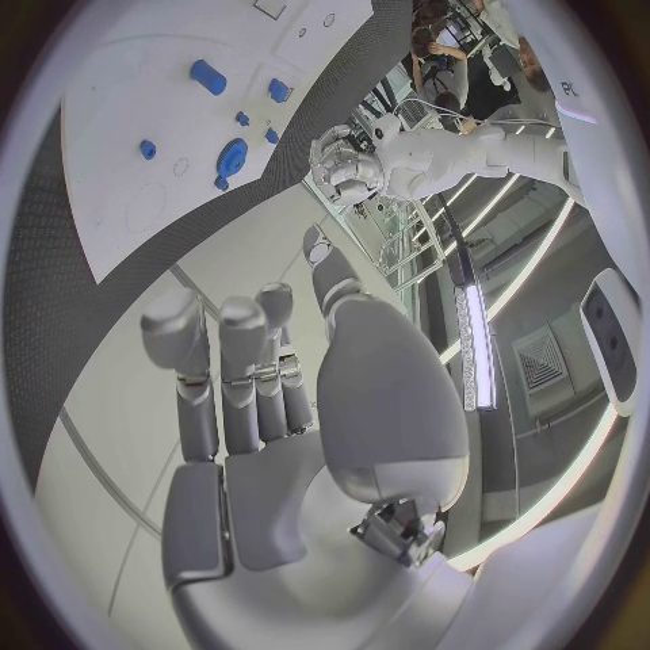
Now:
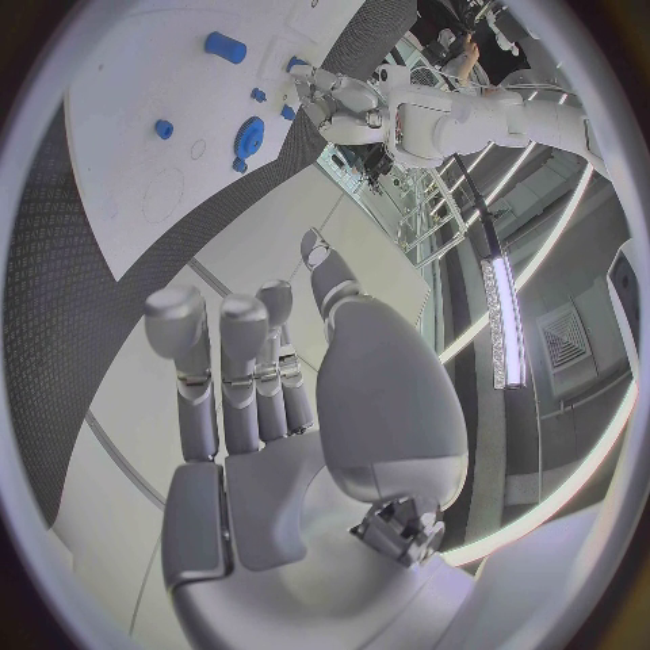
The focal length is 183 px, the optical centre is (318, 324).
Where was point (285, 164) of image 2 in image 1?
[268, 183]
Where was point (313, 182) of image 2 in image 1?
[298, 200]
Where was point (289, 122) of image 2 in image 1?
[272, 145]
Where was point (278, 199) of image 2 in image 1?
[263, 214]
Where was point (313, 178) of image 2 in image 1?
[298, 196]
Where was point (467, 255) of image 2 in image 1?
[446, 280]
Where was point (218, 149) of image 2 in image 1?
[201, 168]
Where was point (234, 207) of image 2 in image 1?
[216, 221]
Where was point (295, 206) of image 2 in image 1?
[279, 222]
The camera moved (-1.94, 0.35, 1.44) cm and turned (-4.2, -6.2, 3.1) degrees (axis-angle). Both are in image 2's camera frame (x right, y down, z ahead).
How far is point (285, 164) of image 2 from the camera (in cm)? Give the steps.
Match in image 1: (268, 183)
Lens distortion: too large to triangulate
Estimated depth: about 40.2 cm
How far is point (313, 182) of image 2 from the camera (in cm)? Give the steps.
Match in image 1: (298, 200)
Lens distortion: too large to triangulate
Estimated depth: about 107.4 cm
